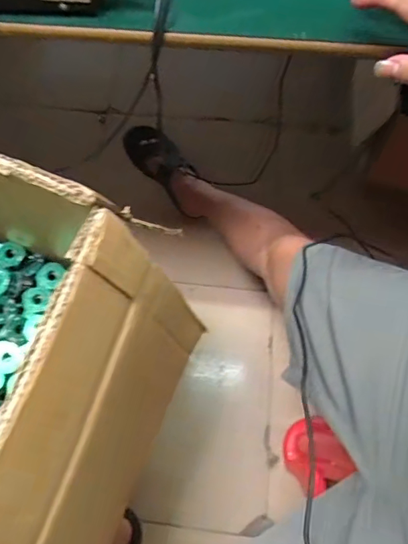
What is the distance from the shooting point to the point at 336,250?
751mm

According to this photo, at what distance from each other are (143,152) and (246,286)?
0.430 meters

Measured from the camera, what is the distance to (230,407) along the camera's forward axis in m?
1.072

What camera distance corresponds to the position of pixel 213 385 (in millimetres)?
1083

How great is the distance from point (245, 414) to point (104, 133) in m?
0.945

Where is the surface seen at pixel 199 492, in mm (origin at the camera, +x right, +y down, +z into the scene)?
(-15, 445, 1014)

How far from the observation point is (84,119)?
1403 millimetres

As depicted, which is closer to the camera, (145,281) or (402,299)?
(145,281)

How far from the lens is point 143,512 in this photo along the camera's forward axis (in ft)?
3.239

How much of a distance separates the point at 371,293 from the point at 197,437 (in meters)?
0.563

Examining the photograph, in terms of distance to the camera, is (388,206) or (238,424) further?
(388,206)

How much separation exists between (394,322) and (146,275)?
1.227ft

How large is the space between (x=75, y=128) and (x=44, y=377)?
1.286 m

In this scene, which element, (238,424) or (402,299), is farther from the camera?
(238,424)

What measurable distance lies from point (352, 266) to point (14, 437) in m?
0.535

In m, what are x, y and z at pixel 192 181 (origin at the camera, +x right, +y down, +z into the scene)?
(-0.032, -0.229, 1.122)

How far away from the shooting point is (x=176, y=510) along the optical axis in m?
1.000

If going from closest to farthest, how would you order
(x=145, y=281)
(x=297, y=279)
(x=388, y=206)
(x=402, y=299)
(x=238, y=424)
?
(x=145, y=281), (x=402, y=299), (x=297, y=279), (x=238, y=424), (x=388, y=206)

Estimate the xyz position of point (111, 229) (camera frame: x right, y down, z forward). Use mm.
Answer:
(-69, -33, 337)

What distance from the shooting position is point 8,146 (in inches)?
57.66

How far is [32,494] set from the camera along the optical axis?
32.6cm

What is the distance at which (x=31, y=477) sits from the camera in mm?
321

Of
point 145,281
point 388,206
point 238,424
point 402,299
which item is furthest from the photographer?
point 388,206
